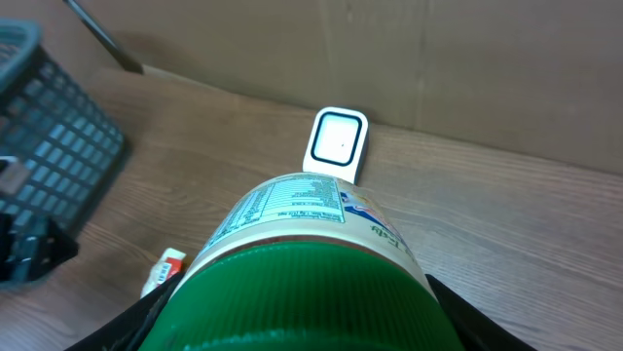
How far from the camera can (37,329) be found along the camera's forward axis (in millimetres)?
556

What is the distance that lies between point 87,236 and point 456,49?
28.79 inches

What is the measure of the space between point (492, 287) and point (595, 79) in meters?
0.282

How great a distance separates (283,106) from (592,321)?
0.598m

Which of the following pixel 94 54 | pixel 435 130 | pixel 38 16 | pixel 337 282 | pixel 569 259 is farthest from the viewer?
pixel 94 54

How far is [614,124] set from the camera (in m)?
0.386

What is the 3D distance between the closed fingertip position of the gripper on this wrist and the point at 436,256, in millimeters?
426

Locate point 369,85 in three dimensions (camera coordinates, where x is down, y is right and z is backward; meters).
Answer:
(-0.146, 0.100, -0.520)

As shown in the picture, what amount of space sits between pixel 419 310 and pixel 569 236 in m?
0.515

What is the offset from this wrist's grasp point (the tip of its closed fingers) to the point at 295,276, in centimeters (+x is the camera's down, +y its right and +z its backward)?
(-1.5, -0.2, 3.4)

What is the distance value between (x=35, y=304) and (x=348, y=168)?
2.064 ft

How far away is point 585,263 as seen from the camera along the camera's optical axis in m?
0.420

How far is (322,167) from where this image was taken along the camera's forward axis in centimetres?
51.3

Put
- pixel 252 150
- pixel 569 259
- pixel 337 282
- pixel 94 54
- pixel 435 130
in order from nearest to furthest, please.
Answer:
pixel 337 282 < pixel 569 259 < pixel 435 130 < pixel 252 150 < pixel 94 54

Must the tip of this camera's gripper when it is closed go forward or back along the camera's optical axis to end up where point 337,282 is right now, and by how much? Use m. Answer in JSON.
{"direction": "back", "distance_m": 0.035}

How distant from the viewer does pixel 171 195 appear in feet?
2.076

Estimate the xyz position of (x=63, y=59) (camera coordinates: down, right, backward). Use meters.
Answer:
(-0.302, -0.648, -0.826)

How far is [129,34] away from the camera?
2.435 ft

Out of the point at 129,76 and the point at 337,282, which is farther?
the point at 129,76

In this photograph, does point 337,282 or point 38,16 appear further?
point 38,16

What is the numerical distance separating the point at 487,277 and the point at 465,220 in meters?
0.085

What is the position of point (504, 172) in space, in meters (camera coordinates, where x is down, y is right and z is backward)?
(-0.003, 0.315, -0.504)

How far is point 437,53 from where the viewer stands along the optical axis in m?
0.412

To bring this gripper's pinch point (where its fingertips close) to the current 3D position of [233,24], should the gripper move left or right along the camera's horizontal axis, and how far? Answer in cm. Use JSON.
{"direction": "left", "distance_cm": 13.0}

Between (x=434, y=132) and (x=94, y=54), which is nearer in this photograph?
(x=434, y=132)

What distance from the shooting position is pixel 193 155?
67.1 cm

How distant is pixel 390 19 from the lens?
15.81 inches
